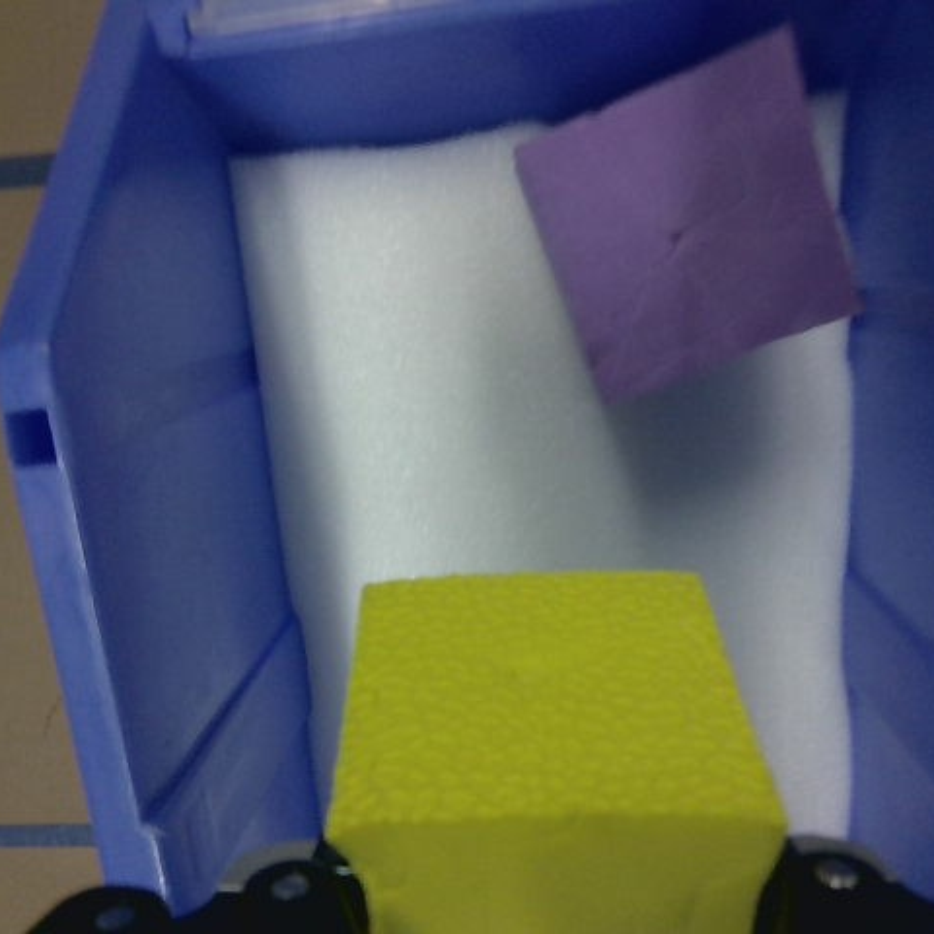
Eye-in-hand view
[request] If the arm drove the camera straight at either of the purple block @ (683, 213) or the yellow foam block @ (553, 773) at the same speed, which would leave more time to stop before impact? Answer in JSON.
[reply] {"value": "the purple block"}
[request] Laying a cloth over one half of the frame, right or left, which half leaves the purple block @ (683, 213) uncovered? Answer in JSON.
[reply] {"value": "left"}
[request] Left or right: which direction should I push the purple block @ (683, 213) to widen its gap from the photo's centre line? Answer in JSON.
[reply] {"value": "right"}
